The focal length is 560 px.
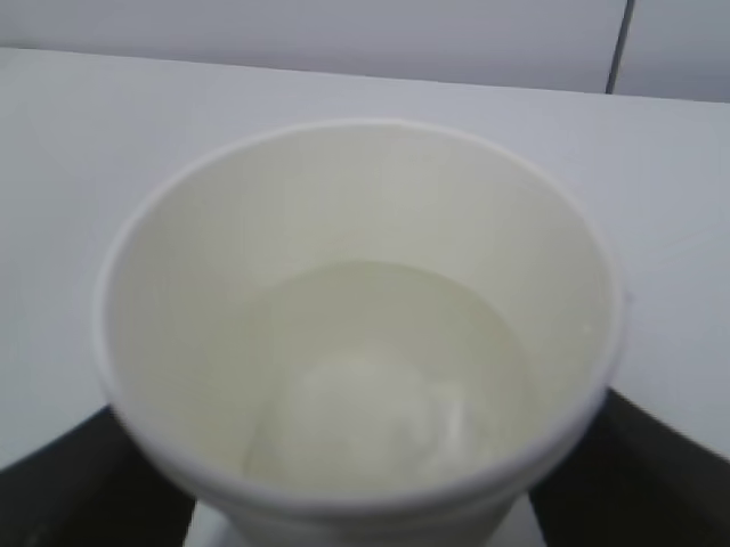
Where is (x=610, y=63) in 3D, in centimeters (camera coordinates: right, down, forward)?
(12.6, -9.9, 29.3)

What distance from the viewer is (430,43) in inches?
12.25

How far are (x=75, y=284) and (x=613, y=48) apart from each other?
27.3 cm

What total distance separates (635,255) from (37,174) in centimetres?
26.6

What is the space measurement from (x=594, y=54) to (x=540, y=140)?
0.226 ft

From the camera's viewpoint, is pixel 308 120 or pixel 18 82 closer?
pixel 308 120

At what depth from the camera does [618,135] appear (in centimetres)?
26.2

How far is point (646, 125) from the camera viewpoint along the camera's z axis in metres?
0.266

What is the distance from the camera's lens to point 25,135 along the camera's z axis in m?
0.298

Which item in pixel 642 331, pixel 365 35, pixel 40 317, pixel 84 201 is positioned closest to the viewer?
pixel 642 331

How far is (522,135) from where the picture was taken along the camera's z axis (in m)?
0.267

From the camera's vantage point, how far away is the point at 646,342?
0.178m

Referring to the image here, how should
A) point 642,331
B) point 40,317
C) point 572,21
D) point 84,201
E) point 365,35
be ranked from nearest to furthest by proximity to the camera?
point 642,331 → point 40,317 → point 84,201 → point 572,21 → point 365,35

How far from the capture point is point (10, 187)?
0.861 ft

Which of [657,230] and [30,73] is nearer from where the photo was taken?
[657,230]

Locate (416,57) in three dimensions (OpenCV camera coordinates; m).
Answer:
(0.028, -0.111, 0.319)

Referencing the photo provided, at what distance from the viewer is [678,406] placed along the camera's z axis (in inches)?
6.34

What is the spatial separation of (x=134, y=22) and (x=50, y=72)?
61mm

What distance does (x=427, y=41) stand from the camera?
0.311m

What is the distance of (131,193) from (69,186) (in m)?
0.033

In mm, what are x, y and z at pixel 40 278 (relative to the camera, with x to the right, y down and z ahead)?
(-126, 10, 217)

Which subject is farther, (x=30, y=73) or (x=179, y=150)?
(x=30, y=73)

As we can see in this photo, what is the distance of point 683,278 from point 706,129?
10.4 cm
